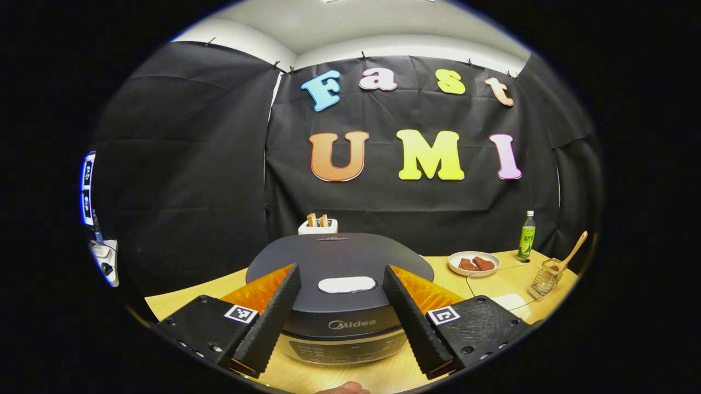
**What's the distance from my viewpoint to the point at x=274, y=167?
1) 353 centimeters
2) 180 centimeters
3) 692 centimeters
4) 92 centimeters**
4)

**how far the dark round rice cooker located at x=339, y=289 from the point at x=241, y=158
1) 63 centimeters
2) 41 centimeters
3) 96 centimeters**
3)

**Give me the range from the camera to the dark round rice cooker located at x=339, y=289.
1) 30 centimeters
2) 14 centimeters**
2)

